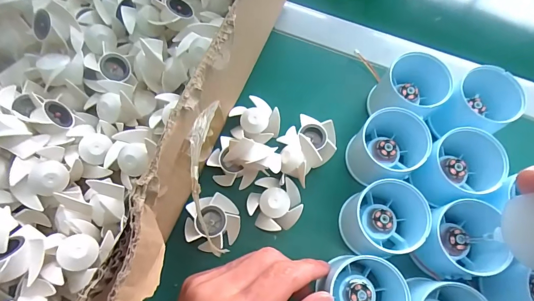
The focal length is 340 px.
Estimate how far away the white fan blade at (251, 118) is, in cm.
29.8
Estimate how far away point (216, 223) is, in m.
0.261
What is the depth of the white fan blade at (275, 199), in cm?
27.5
